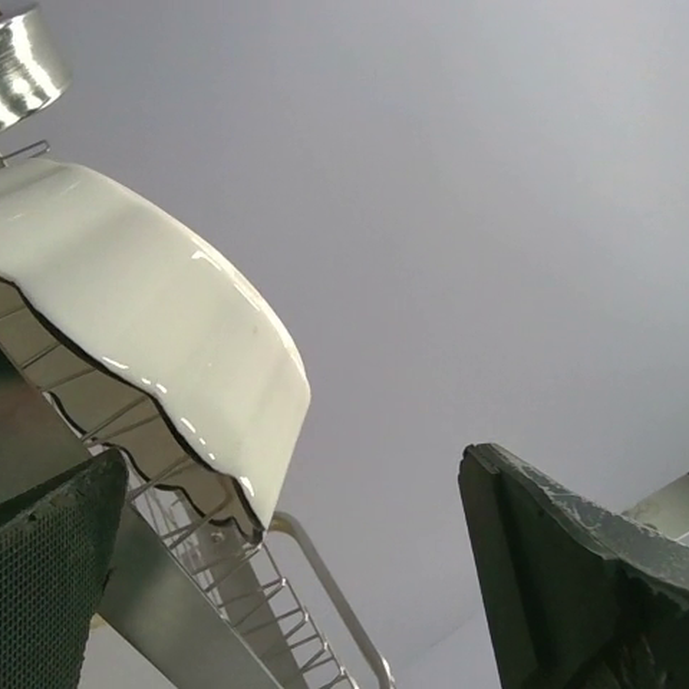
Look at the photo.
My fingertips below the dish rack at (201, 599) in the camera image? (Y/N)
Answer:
N
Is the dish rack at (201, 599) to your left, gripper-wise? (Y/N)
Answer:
Y
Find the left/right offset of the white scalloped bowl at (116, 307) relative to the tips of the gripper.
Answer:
left: 4.1 cm
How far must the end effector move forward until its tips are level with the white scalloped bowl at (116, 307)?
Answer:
about 1.9 cm
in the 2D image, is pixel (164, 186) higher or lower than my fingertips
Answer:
higher
